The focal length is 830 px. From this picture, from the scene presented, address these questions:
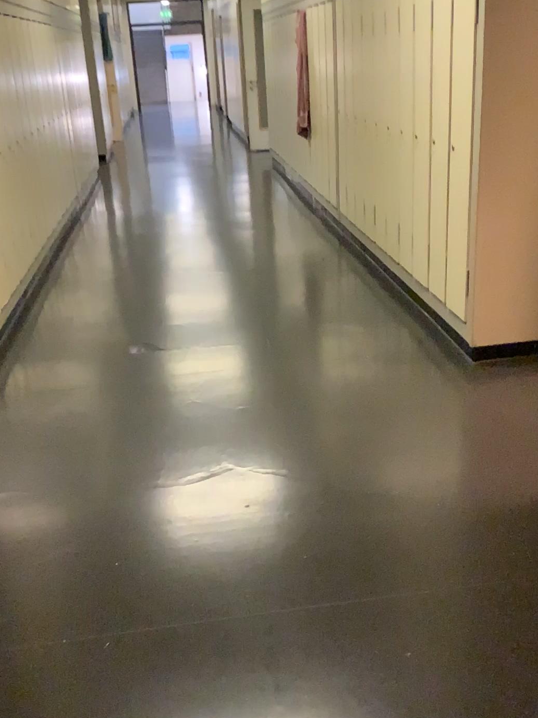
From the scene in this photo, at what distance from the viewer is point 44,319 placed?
4980 mm

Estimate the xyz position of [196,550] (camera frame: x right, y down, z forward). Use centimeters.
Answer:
(-23, 60, 261)

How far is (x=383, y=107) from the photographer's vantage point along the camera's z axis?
16.3 ft

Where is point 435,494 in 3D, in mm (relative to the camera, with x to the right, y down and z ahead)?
(568, 466, 2833)

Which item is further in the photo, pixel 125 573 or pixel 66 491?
pixel 66 491

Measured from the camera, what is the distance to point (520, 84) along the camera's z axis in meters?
3.53

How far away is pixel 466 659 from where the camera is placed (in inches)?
81.7

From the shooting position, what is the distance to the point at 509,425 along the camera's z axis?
10.8 feet

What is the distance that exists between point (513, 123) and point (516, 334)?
966 millimetres

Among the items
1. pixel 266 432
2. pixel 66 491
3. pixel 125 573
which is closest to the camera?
pixel 125 573

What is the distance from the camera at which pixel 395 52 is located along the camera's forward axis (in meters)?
4.68

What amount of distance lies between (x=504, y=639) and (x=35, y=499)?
1697 millimetres

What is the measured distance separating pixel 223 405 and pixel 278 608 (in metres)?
1.46

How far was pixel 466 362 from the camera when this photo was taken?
13.0ft

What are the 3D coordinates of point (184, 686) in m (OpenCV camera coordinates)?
(-0.21, 0.81, 2.04)

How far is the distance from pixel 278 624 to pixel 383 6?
12.5 feet

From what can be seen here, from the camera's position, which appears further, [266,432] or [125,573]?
[266,432]

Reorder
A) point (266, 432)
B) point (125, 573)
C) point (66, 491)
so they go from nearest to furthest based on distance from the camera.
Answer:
point (125, 573) < point (66, 491) < point (266, 432)

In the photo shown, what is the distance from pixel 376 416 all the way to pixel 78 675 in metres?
1.74

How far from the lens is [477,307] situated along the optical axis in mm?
3858

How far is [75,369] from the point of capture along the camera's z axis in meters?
4.19

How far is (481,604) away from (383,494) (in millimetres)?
656
